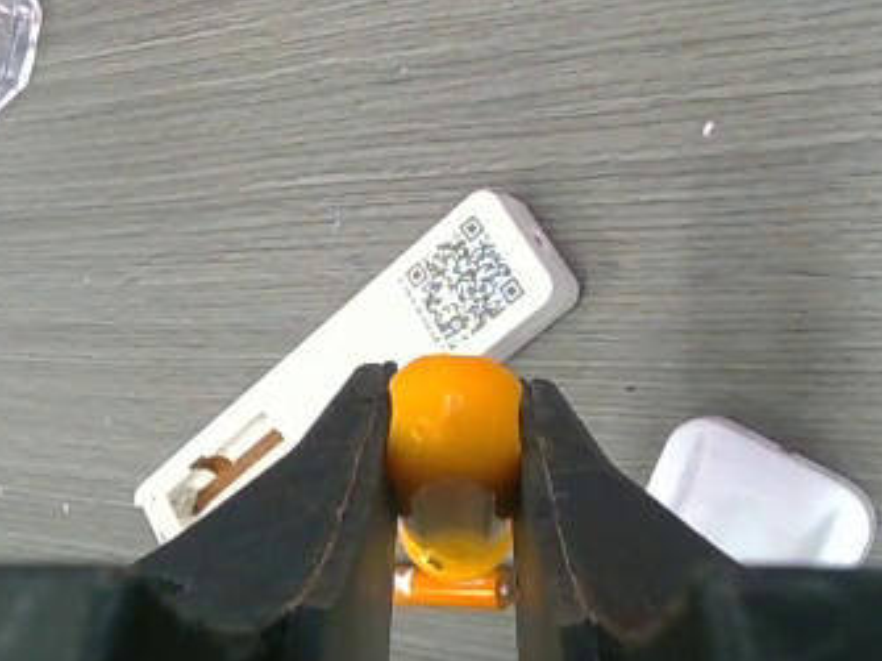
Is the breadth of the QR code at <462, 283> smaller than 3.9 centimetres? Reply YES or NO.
YES
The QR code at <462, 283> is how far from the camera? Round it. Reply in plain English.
The depth of the QR code at <462, 283> is 26 centimetres.
